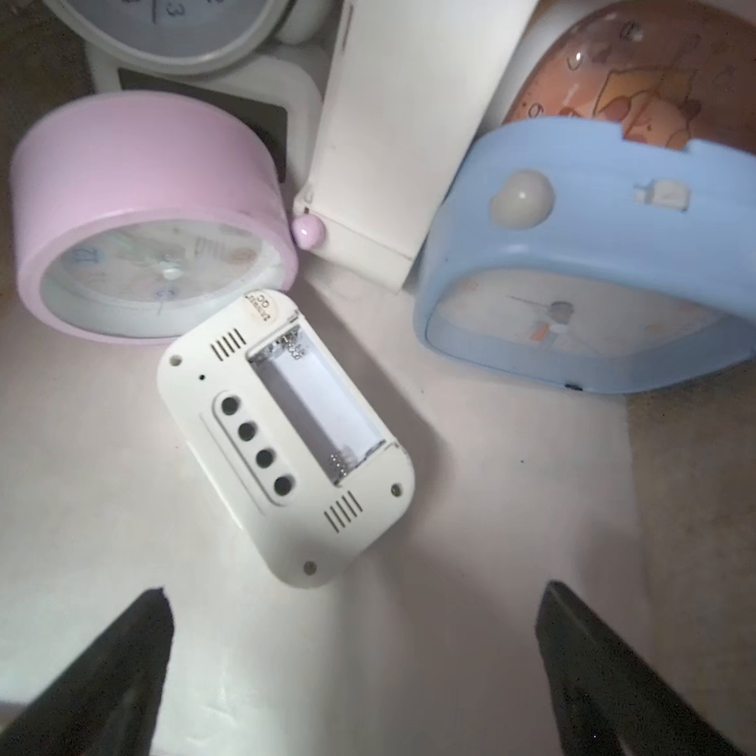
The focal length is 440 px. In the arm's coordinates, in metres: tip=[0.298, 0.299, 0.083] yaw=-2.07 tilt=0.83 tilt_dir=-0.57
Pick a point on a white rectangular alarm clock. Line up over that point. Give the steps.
White rectangular alarm clock: at (284, 439)
Where the gripper would land: (339, 606)
Offset right in the image ≈ -0.021 m
Offset up in the image ≈ 0.048 m
Image right, in the arm's axes = (cos(yaw), sin(yaw)) = (cos(-2.07), sin(-2.07)) = (-0.479, -0.878)
Image up, in the arm's axes = (-sin(yaw), cos(yaw)) = (0.878, -0.479)
Move = offset right × image right + offset up × image up = -0.021 × (-0.479, -0.878) + 0.048 × (0.878, -0.479) = (0.052, -0.005) m
Goal = tip + move = (0.298, 0.299) + (0.052, -0.005) = (0.350, 0.294) m
Length of the move = √(0.052² + (-0.005)²) = 0.052 m
Lined up before the move (within 0.02 m)? 0.052 ≥ 0.02, so no
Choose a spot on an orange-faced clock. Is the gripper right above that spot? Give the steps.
Orange-faced clock: at (662, 74)
Where the gripper would land: (339, 606)
Offset right in the image ≈ 0.078 m
Offset up in the image ≈ 0.128 m
Image right, in the arm's axes = (cos(yaw), sin(yaw)) = (cos(-2.07), sin(-2.07)) = (-0.479, -0.878)
Image up, in the arm's axes = (-sin(yaw), cos(yaw)) = (0.878, -0.479)
Move = offset right × image right + offset up × image up = 0.078 × (-0.479, -0.878) + 0.128 × (0.878, -0.479) = (0.075, -0.130) m
Goal = tip + move = (0.298, 0.299) + (0.075, -0.130) = (0.373, 0.169) m
Length of the move = √(0.075² + (-0.130)²) = 0.150 m
Lined up (within 0.02 m)? 0.150 ≥ 0.02, so no
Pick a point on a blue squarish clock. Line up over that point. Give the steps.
Blue squarish clock: at (602, 270)
Where the gripper would land: (339, 606)
Offset right in the image ≈ 0.052 m
Offset up in the image ≈ 0.073 m
Image right, in the arm's axes = (cos(yaw), sin(yaw)) = (cos(-2.07), sin(-2.07)) = (-0.479, -0.878)
Image up, in the arm's axes = (-sin(yaw), cos(yaw)) = (0.878, -0.479)
Move = offset right × image right + offset up × image up = 0.052 × (-0.479, -0.878) + 0.073 × (0.878, -0.479) = (0.039, -0.081) m
Goal = tip + move = (0.298, 0.299) + (0.039, -0.081) = (0.337, 0.218) m
Length of the move = √(0.039² + (-0.081)²) = 0.090 m
Lined up before the move (within 0.02 m)? 0.090 ≥ 0.02, so no
